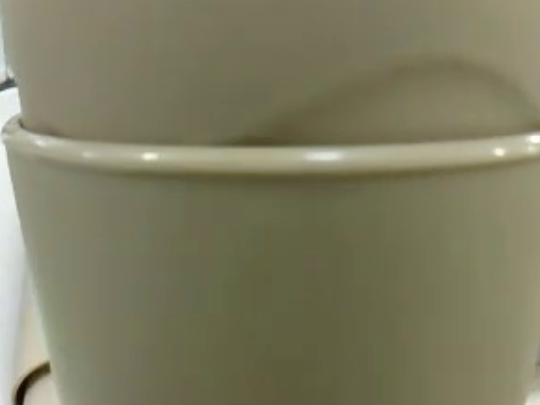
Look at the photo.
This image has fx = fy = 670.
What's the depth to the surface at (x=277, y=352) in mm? 66 mm
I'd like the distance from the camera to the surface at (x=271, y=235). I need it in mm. 62 mm
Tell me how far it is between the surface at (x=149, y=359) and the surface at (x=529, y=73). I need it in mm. 50 mm
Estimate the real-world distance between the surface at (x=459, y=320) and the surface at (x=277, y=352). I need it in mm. 20 mm
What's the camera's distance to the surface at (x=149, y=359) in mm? 69 mm
